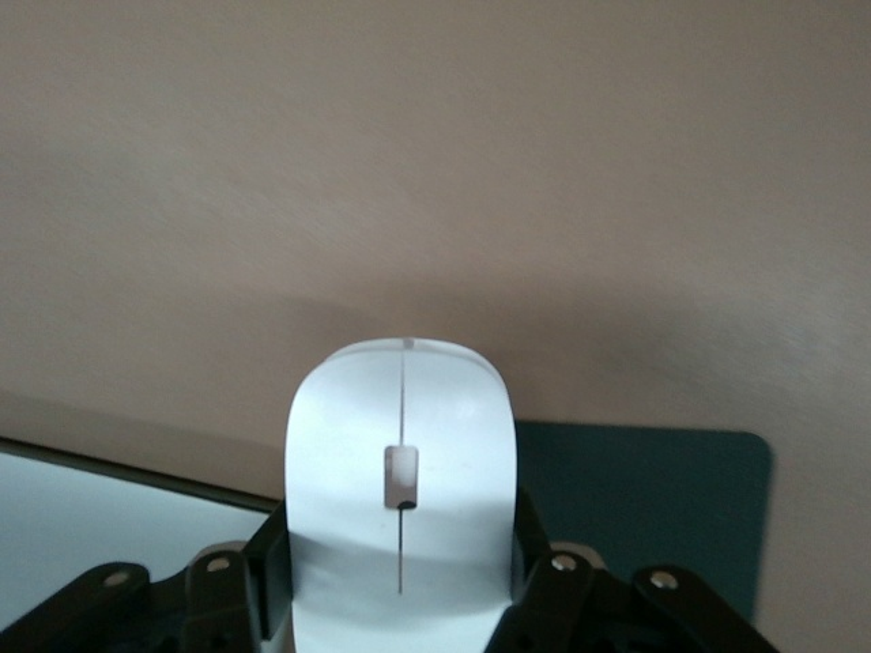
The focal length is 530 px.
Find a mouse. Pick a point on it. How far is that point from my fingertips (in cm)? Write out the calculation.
Where the fingertips would meet: pixel (406, 531), depth ≈ 16.4 cm
Mouse: pixel (400, 452), depth ≈ 13.7 cm
Forward = object depth − fingertip depth = 13.7 − 16.4 = -2.7 cm
Right of the fingertips ≈ 0.0 cm
Down from the fingertips ≈ -3.1 cm
Total distance = √(forward² + right² + down²) = √((-2.7)² + 0.0² + (-3.1)²) = 4.1 cm
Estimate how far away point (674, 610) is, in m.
0.098
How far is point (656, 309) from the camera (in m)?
0.196
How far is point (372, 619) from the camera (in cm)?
13.7
